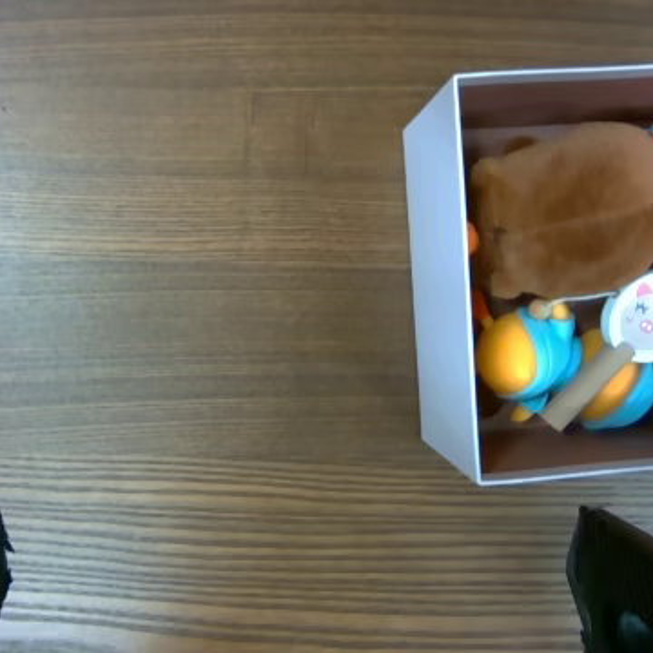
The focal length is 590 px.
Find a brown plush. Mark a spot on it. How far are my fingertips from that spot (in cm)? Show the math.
Where the fingertips would meet: pixel (285, 536), depth ≈ 9.5 cm
Brown plush: pixel (570, 196), depth ≈ 28.7 cm
Forward = object depth - fingertip depth = 28.7 - 9.5 = 19.2 cm
Right of the fingertips ≈ 13.7 cm
Down from the fingertips ≈ -9.8 cm
Distance = sqrt(forward^2 + right^2 + down^2) = sqrt(19.2^2 + 13.7^2 + (-9.8)^2) = 25.5 cm
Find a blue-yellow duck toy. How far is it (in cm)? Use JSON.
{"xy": [534, 354], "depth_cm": 31.5}
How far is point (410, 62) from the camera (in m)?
0.354
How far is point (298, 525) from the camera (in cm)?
36.3
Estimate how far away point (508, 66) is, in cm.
35.8
